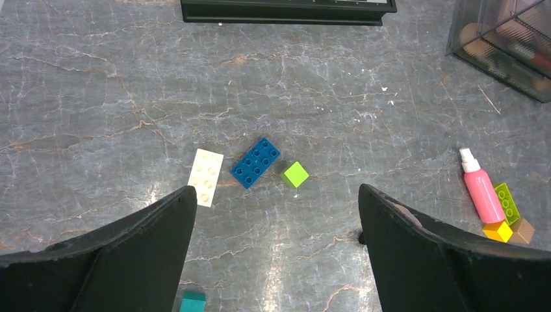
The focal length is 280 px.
For the blue block seen at 262,154, the width is 3.1 cm.
The green cube seen at 293,175 lies at a distance from the green brick seen at 501,190 of about 37.2 cm.
The camera is separated from the blue block seen at 262,154 by 36.2 cm.
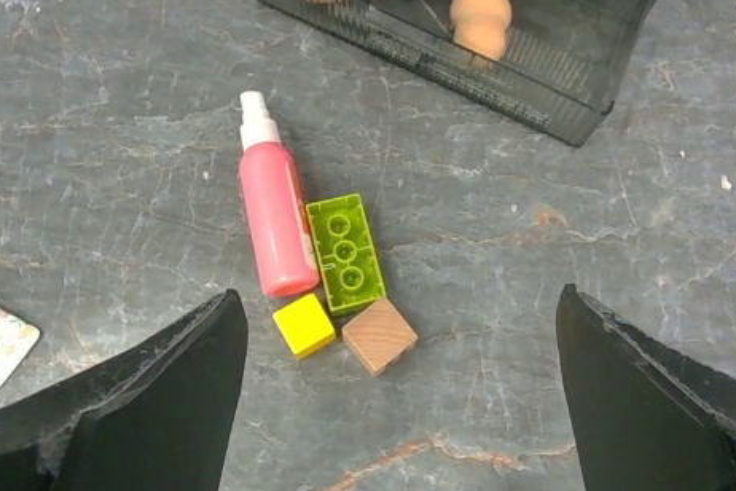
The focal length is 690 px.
For the pink tube seen at 268,171, the width is 3.2 cm.
The green brick seen at 343,238 lies at a distance from the pink tube seen at 268,171 of about 5.7 cm.
The camera is separated from the yellow block seen at 300,321 by 37.1 cm.
